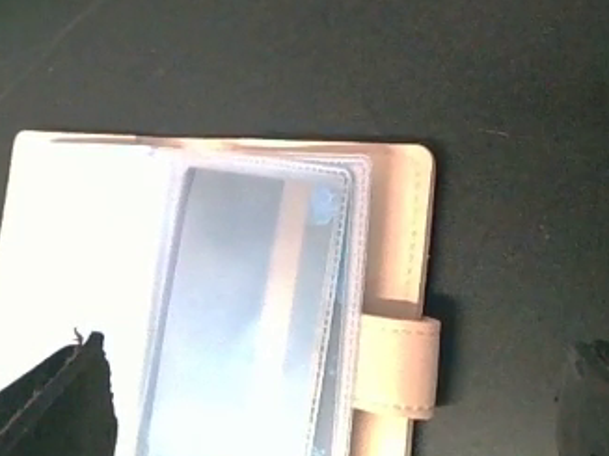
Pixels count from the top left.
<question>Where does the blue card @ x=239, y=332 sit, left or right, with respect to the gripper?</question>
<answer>Left.</answer>
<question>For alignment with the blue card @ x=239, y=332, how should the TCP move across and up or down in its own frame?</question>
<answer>Left: 0.9 inches / down: 2.3 inches.</answer>
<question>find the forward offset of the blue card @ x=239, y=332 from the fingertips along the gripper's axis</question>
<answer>About 2.9 inches.</answer>
